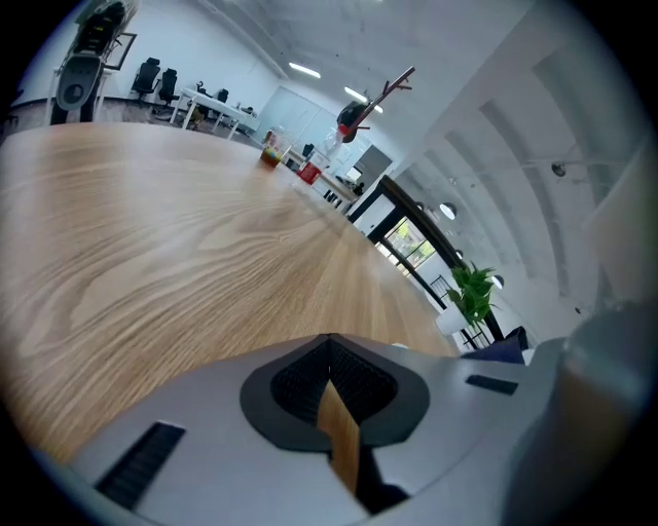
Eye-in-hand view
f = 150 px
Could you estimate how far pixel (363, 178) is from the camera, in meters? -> 4.701 m
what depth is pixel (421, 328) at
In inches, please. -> 13.3 in
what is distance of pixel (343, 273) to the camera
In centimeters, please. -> 25.5 cm
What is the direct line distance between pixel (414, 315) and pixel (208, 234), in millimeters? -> 450 mm
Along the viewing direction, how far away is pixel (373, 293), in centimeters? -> 28.4 cm
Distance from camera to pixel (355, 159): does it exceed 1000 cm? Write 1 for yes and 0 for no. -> 0
